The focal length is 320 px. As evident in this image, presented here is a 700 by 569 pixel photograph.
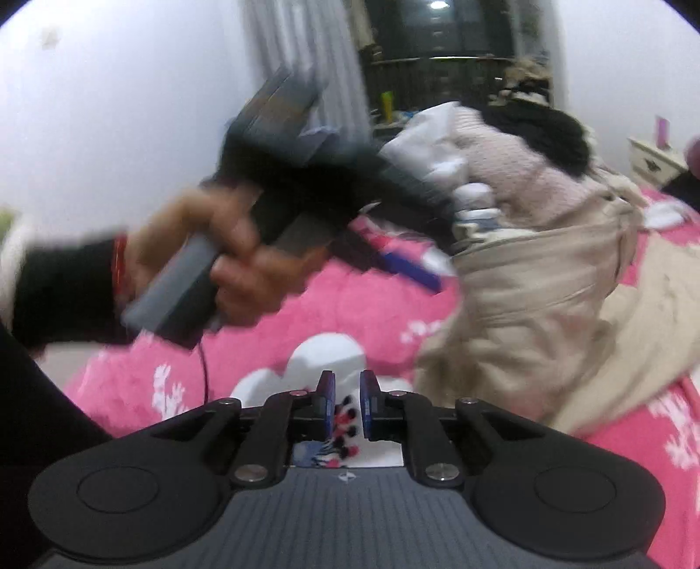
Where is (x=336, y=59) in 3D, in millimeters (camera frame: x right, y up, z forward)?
(-48, 1263, 1383)

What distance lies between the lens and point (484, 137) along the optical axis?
48.4cm

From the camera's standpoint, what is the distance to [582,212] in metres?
0.411

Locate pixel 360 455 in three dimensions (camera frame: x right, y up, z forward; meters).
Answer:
(0.012, -0.129, 0.245)

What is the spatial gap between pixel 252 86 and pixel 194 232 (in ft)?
6.322

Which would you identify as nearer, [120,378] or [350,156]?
[350,156]

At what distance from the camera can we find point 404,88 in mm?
2786

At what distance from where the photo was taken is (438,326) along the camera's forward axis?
348 mm

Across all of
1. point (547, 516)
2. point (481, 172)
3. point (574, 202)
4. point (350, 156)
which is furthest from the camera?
point (481, 172)

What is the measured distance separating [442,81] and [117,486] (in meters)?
3.548

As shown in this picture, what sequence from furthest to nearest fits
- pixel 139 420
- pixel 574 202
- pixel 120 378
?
1. pixel 574 202
2. pixel 120 378
3. pixel 139 420

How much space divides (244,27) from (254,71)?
0.319 m

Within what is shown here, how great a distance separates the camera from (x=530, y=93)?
1.551 meters

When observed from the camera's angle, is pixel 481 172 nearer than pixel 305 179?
No

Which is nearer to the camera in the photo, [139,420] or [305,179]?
[305,179]

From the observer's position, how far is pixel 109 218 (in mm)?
1006

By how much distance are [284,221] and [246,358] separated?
225mm

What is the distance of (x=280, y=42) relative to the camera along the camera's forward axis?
4.436ft

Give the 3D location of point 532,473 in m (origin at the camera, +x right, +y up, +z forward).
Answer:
(0.037, -0.035, 0.050)

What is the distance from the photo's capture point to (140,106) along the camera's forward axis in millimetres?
1022

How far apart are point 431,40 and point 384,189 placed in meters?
3.490

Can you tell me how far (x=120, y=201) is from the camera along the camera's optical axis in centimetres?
104.5

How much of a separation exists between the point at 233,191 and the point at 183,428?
135 mm
